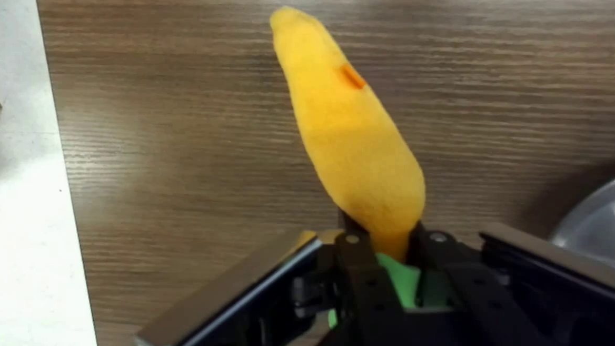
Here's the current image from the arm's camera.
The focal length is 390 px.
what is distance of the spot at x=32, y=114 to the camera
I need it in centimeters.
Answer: Depth: 102.1 cm.
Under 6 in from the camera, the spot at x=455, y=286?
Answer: yes
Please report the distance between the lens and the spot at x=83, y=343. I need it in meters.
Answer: Maybe 1.261 m.
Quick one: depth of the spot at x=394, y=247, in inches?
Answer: 5.6 in, roughly.
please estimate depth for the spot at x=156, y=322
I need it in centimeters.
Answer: The depth is 9.0 cm.
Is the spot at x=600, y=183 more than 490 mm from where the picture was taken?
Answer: no
